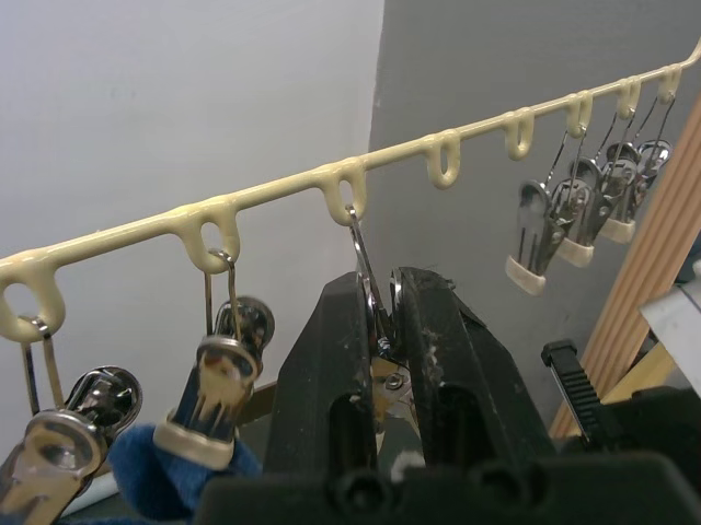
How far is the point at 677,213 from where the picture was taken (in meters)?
0.393

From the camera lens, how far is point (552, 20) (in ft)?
2.002

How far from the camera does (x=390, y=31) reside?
32.82 inches

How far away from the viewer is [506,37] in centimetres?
66.5

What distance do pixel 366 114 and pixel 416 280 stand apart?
2.849 feet

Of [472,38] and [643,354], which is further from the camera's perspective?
[472,38]

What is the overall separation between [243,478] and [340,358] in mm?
25

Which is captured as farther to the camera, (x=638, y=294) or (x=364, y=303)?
(x=638, y=294)

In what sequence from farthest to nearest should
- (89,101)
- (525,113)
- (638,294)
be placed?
(89,101)
(638,294)
(525,113)

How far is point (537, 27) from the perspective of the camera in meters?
0.627

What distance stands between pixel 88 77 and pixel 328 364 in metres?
0.729

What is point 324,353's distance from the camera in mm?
73

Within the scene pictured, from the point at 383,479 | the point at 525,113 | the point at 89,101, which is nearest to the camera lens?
the point at 383,479

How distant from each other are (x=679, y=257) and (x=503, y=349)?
1.355 ft

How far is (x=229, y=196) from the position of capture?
0.311 feet

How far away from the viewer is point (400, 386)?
4.00 inches

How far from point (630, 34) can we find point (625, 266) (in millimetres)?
335

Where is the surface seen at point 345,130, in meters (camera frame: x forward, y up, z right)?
(0.896, 0.271, -0.018)

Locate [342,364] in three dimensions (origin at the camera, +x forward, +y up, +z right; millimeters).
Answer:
(70, -17, -2)

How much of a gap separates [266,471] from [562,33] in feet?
2.366

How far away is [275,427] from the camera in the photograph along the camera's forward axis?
6.3 centimetres

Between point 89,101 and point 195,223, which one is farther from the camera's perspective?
point 89,101

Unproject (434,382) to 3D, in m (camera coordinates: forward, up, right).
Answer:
(0.066, -0.019, 0.012)
